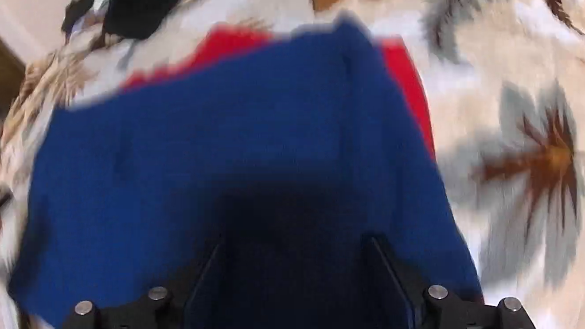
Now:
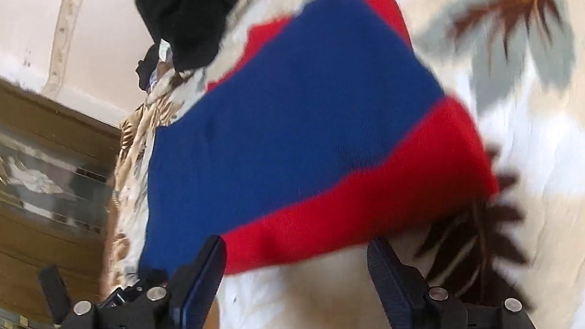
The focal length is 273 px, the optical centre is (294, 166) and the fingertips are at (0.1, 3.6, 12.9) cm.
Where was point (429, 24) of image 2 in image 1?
[455, 150]
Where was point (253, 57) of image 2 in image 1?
[208, 66]
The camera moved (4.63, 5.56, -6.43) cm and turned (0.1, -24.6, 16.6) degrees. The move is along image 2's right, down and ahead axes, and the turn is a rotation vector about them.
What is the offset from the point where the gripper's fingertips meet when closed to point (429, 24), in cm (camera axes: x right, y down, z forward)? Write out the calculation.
Same point in image 1: (455, 150)
Lens distortion: large, but it has little effect on this depth
Without the rotation = (455, 150) rotated by (-0.1, 24.6, -16.6) degrees = (663, 53)
Parallax in x = 663 - 429 = 234 px
Pixels from centre = 663 - 294 = 369 px
Depth = (focal length * move right - pixels from centre * move ahead) / parallax = (273 * 4.63 - 369 * (-6.43)) / 234 = (1263.99 - (-2372.67)) / 234 = 3636.66 / 234 = 15.5 cm
Right of the camera: about 9.4 cm
Down from the camera: about -9.9 cm
Offset = (right, down, depth) - fingertips = (9.4, -9.9, 15.5) - (0.1, 3.6, 12.9) = (9.3, -13.5, 2.6) cm
Between the fingers? no
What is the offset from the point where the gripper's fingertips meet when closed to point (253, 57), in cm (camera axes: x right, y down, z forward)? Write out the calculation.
Same point in image 1: (208, 66)
Lens distortion: small
Without the rotation = (208, 66) rotated by (-0.1, 24.6, -16.6) degrees = (303, 83)
Parallax in x = 303 - 253 = 50 px
Pixels from centre = 303 - 294 = 9 px
Depth = (focal length * move right - pixels from centre * move ahead) / parallax = (273 * 4.63 - 9 * (-6.43)) / 50 = (1263.99 - (-57.87)) / 50 = 1321.86 / 50 = 26.4 cm
Right of the camera: about -4.2 cm
Down from the camera: about -11.2 cm
Offset = (right, down, depth) - fingertips = (-4.2, -11.2, 26.4) - (0.1, 3.6, 12.9) = (-4.3, -14.8, 13.5) cm
Between the fingers? no
